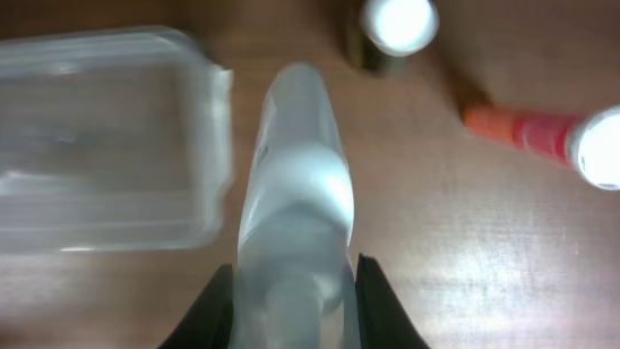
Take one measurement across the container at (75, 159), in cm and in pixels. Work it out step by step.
Actual span: about 20.1 cm
Edges: (71, 35), (73, 250)
Apparent span = sqrt((73 - 71)^2 + (250 - 35)^2) = 215 px
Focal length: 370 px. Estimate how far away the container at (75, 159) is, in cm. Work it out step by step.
Distance = focal length * actual span / apparent span = 370 * 20.1 / 215 = 34.6 cm
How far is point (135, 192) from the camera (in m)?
0.34
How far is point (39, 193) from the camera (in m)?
0.34
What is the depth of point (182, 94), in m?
0.31
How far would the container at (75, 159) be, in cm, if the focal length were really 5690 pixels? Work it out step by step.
Distance = focal length * actual span / apparent span = 5690 * 20.1 / 215 = 531.9 cm
